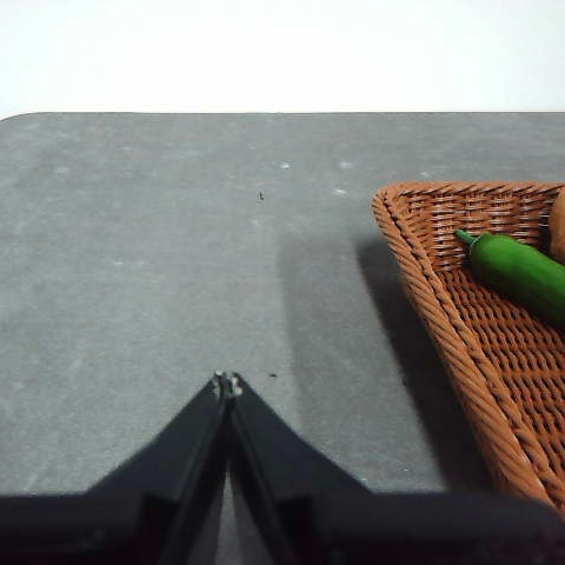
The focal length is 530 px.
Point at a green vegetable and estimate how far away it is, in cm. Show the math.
Pixel: (519, 271)
Endpoints: (518, 302), (547, 257)
Size in pixels = √((547 - 518)² + (302 - 257)²) = 54 px
Actual size ≈ 3.2 cm
Depth = focal length × actual size / size in pixels = 530 × 3.2 / 54 = 31.4 cm
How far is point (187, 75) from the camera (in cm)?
69.8
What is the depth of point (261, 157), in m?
0.591
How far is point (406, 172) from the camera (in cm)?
54.8
